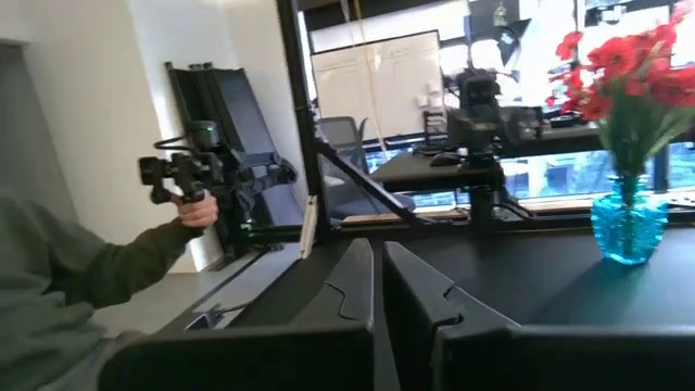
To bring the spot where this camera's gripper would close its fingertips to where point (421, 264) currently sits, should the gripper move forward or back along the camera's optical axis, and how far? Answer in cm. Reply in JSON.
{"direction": "back", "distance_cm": 2.3}

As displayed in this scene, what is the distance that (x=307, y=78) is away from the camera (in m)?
0.78

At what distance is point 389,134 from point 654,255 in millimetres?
3105

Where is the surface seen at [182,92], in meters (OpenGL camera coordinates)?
(-1.467, 0.880, -2.997)

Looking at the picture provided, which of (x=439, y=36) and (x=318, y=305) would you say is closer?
(x=318, y=305)

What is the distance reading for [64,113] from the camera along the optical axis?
2927 mm

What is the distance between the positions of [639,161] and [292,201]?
359.1 cm

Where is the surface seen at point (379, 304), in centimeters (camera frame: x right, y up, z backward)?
(0.7, -3.0, -9.7)

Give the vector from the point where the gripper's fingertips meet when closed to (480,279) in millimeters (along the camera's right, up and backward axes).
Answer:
(184, -111, -434)

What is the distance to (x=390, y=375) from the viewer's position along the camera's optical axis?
372mm

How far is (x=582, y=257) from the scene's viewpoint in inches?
22.12

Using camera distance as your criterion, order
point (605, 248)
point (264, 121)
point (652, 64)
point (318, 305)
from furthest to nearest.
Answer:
point (264, 121), point (605, 248), point (652, 64), point (318, 305)

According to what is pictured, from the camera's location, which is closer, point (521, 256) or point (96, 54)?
point (521, 256)

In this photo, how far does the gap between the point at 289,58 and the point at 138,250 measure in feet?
1.62

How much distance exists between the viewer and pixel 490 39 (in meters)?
3.24

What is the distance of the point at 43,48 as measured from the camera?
2825mm

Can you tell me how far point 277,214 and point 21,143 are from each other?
217.2 centimetres

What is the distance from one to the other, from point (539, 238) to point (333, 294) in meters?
0.69

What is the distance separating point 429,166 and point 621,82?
81.4 centimetres

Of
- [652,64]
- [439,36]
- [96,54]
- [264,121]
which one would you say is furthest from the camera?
[264,121]

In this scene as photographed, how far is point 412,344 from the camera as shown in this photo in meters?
0.07

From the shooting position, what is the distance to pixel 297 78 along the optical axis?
2.540 feet

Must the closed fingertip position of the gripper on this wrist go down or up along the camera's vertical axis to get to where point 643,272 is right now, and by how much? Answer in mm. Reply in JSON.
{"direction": "down", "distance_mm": 90}

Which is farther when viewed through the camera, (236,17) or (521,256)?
(236,17)

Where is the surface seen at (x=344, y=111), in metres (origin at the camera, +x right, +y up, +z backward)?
(-0.097, 0.855, -3.573)

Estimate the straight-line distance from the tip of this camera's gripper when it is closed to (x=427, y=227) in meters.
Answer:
0.69

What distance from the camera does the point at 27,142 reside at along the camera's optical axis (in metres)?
2.90
